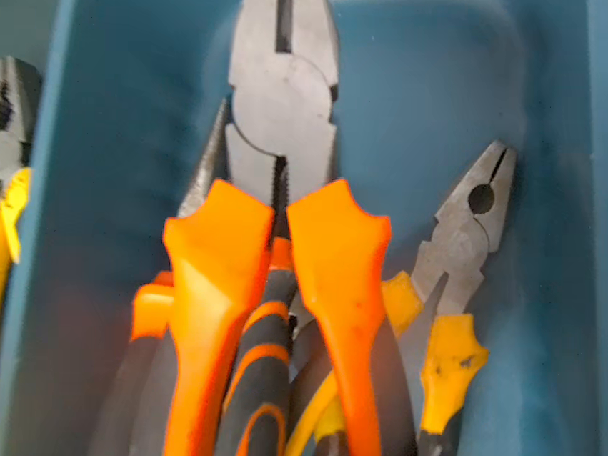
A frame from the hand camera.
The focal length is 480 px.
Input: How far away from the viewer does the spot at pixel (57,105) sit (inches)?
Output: 6.3 in.
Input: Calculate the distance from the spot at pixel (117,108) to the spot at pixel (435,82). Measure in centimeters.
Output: 11.8 cm.
